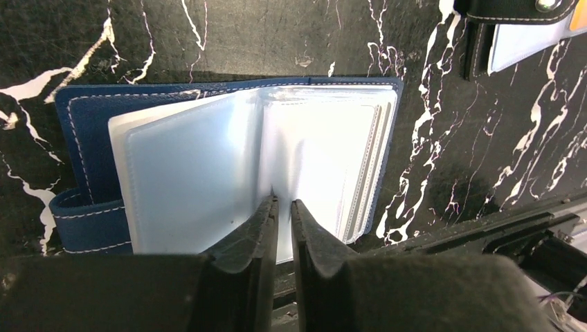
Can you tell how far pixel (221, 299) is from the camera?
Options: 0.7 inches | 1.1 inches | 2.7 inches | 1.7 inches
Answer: 1.7 inches
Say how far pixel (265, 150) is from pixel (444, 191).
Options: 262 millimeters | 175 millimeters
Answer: 175 millimeters
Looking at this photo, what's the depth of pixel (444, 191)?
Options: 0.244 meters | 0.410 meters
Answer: 0.244 meters
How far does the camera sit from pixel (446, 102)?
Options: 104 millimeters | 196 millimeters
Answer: 196 millimeters
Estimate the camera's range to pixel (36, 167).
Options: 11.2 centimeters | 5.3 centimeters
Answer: 11.2 centimeters
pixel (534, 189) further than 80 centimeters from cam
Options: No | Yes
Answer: No
